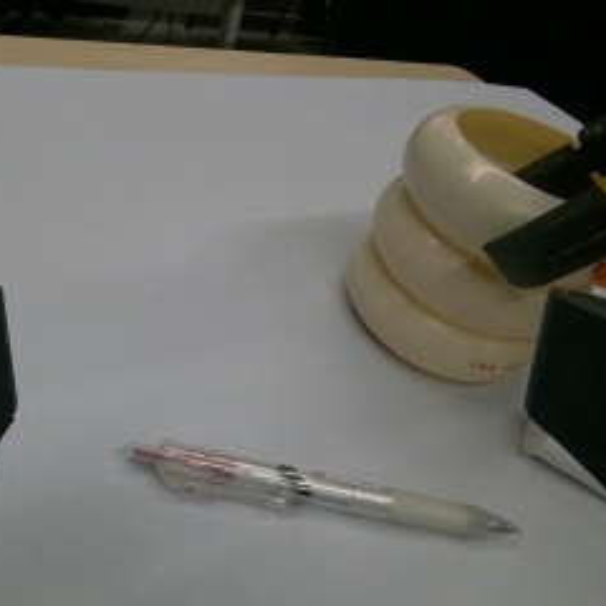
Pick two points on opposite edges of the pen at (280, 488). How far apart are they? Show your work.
Actual size ≈ 14.6 cm
Endpoints: (130, 456), (503, 536)
Apparent size = sqrt((503 - 130)^2 + (536 - 456)^2) = 381 px
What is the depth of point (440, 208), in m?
0.217
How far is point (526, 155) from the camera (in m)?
0.267
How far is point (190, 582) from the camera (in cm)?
17.0
